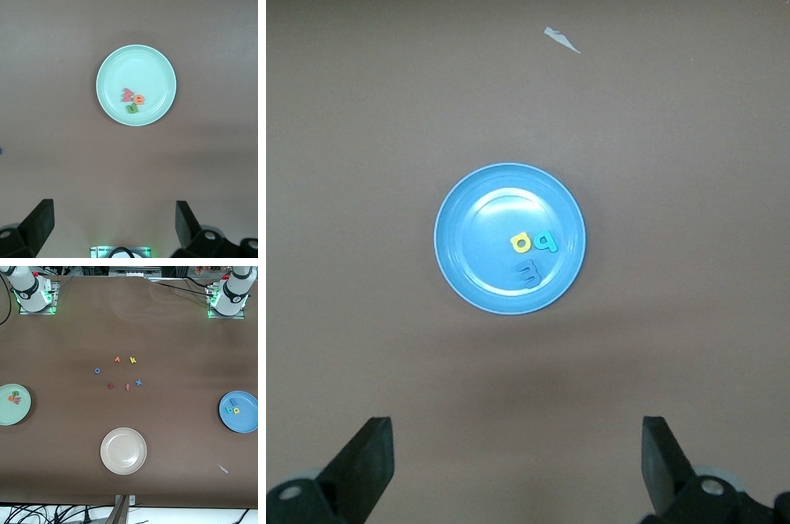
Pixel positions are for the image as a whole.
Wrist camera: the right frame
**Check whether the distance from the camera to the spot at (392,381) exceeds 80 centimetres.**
No.

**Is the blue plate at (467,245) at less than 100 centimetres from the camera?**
Yes.

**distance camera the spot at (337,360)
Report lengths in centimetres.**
60.2

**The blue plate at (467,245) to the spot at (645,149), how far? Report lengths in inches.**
10.6

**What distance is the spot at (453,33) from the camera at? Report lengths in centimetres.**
56.0

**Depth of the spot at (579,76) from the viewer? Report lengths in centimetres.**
55.5

